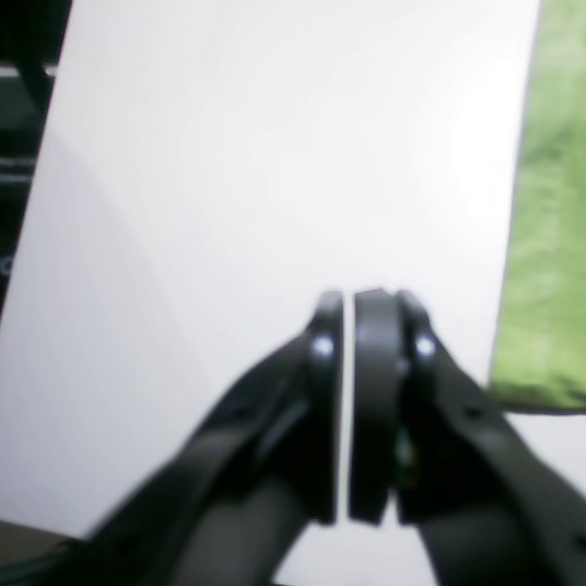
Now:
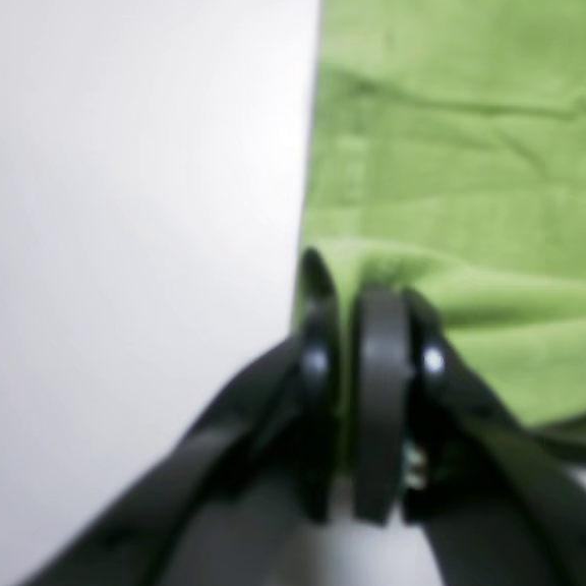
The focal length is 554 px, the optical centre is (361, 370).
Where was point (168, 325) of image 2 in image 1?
[437, 40]
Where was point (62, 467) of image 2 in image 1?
[353, 133]
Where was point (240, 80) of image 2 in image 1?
out of view
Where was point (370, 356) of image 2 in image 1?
moved
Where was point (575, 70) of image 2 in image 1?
out of view
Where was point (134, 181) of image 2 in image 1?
out of view
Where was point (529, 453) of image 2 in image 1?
on the gripper
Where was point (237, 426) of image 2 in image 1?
on the gripper
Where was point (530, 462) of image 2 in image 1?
on the gripper
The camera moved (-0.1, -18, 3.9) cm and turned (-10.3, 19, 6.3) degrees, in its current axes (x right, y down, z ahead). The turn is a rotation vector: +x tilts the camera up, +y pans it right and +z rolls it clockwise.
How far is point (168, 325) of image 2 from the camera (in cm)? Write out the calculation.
In image 1: (437, 40)
Lens distortion: small
Without the rotation = (437, 40) rotated by (10.3, -19, -6.3) degrees = (199, -120)
Shift in y = -120 - 325 = -445 px
Pixels from centre = -120 - 370 = -490 px
Depth = (focal length · move down - pixels from centre · move ahead) / shift = (554 · (-18) - (-490) · 3.9) / (-445) = (-9972 - (-1911)) / (-445) = -8061 / (-445) = 18.1 cm
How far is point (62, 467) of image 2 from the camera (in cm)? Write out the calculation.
In image 1: (353, 133)
Lens distortion: small
Without the rotation = (353, 133) rotated by (10.3, -19, -6.3) degrees = (111, -7)
Shift in y = -7 - 467 = -474 px
Pixels from centre = -7 - 370 = -377 px
Depth = (focal length · move down - pixels from centre · move ahead) / shift = (554 · (-18) - (-377) · 3.9) / (-474) = (-9972 - (-1470.3)) / (-474) = -8501.7 / (-474) = 17.9 cm
